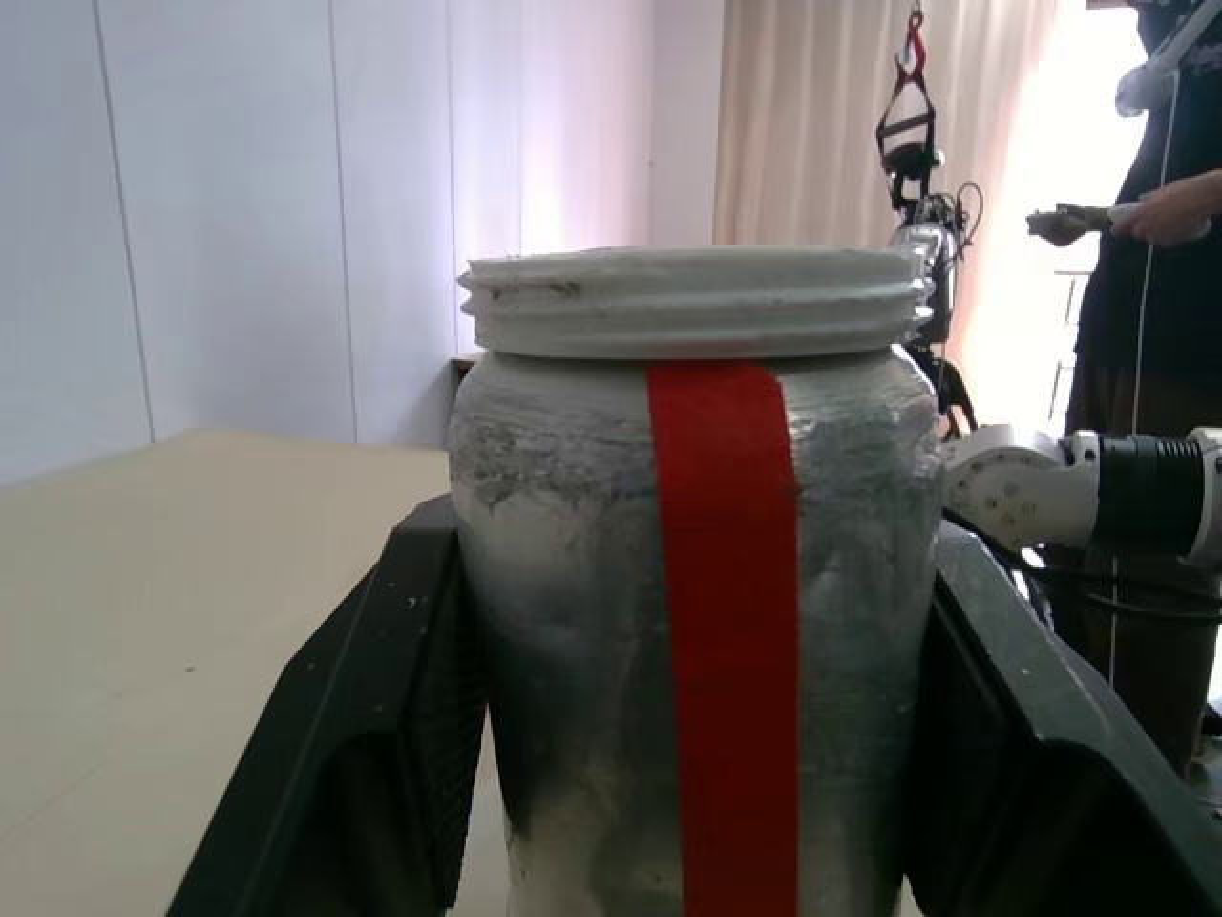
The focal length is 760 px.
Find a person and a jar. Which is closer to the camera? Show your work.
Person: pixel (1146, 213), depth ≈ 90.8 cm
Jar: pixel (688, 575), depth ≈ 5.8 cm
Compare the depths: 5.8 < 90.8
Closer: jar
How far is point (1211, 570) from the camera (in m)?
0.336
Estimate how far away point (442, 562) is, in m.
0.072
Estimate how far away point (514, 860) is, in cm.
8.1
